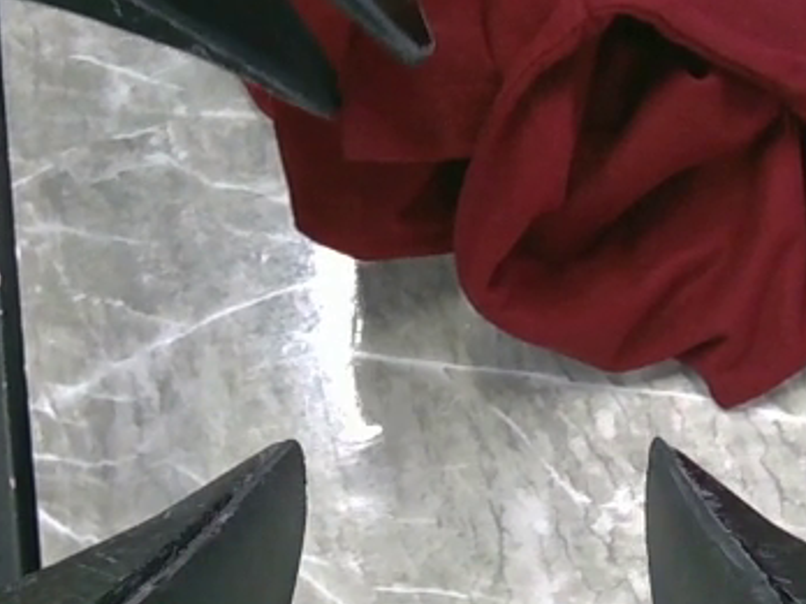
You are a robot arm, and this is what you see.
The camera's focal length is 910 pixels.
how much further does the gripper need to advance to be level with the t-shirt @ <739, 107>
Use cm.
14.8 cm
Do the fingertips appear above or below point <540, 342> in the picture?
below
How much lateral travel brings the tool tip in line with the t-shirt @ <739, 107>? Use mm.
right by 74 mm
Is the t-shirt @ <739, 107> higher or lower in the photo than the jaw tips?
higher
